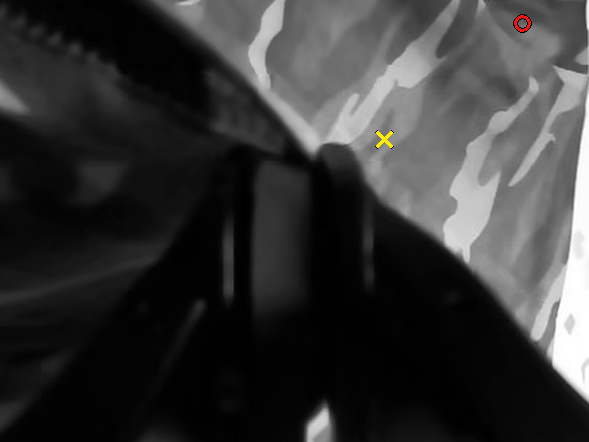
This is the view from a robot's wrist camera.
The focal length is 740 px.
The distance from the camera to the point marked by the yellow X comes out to 10.2 inches.
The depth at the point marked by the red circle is 11.1 inches.
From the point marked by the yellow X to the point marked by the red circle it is 3.0 inches.
